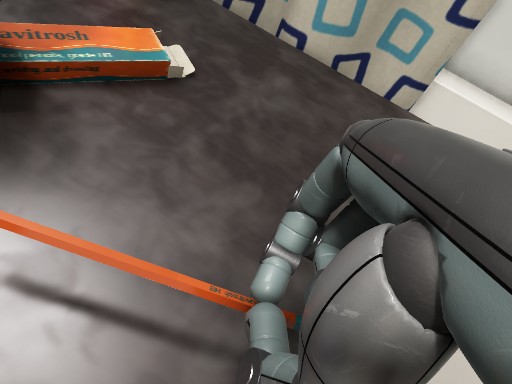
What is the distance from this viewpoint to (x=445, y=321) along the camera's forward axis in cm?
7.6

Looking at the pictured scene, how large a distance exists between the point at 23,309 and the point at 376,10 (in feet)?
1.373

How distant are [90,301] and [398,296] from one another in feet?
0.537

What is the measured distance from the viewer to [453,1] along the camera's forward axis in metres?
0.390

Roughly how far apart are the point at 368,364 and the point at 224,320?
13.5 centimetres

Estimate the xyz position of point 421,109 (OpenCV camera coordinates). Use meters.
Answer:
(0.214, -0.107, 0.495)

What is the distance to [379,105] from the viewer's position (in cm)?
42.6

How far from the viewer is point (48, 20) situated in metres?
0.327

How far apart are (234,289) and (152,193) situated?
82 millimetres

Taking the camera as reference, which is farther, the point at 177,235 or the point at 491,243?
the point at 177,235

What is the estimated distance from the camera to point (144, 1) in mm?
399

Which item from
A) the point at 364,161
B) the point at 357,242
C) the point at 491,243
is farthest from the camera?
the point at 364,161

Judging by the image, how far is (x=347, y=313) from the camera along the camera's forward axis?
3.49 inches

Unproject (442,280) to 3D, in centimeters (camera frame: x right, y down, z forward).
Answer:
(3.7, 1.7, 7.5)

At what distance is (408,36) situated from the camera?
1.421 feet

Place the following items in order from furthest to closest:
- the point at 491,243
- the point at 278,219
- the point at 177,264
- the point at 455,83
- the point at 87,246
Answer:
the point at 455,83 > the point at 278,219 > the point at 177,264 > the point at 87,246 > the point at 491,243

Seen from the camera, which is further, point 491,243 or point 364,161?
point 364,161

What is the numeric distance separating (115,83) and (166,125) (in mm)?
57

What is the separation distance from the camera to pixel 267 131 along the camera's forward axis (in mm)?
330

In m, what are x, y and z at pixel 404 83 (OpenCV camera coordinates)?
(0.178, -0.130, 0.458)

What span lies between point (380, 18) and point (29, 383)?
446 millimetres

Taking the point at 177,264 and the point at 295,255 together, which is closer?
the point at 295,255

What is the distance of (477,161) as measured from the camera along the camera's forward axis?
8.4cm
